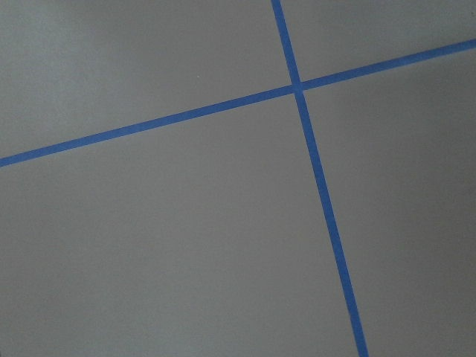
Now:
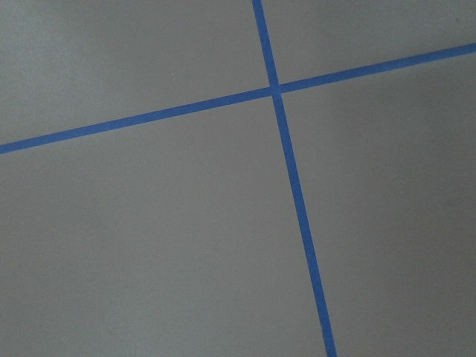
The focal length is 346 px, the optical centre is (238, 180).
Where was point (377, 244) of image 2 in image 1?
[401, 233]
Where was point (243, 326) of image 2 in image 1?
[273, 315]
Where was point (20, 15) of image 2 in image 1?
[53, 25]
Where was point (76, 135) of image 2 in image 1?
[108, 137]
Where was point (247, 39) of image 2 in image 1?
[268, 40]
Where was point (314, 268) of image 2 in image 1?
[340, 257]
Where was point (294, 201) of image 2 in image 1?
[319, 194]
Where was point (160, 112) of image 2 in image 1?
[187, 113]
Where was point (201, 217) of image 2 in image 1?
[229, 211]
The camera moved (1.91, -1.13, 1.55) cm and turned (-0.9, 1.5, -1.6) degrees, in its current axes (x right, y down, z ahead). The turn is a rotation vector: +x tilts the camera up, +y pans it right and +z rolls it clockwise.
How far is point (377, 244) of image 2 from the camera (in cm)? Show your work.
Match in image 1: (401, 233)
Lens distortion: small
With the camera's turn undone = (401, 233) rotated by (0.9, -1.5, 1.6) degrees = (388, 231)
Shift in y = 231 - 244 = -13 px
Pixels from centre = 231 - 180 = 51 px
Depth = (focal length * move down - pixels from centre * move ahead) / shift = (346 * (-1.13) - 51 * 1.55) / (-13) = (-390.98 - 79.05) / (-13) = -470.03 / (-13) = 36.2 cm
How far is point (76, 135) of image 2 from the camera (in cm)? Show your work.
Match in image 1: (108, 137)
Lens distortion: small
With the camera's turn undone = (108, 137) rotated by (0.9, -1.5, 1.6) degrees = (99, 127)
Shift in x = 99 - 76 = 23 px
Pixels from centre = 99 - 238 = -139 px
Depth = (focal length * move right - pixels from centre * move ahead) / shift = (346 * 1.91 - (-139) * 1.55) / 23 = (660.86 - (-215.45)) / 23 = 876.31 / 23 = 38.1 cm
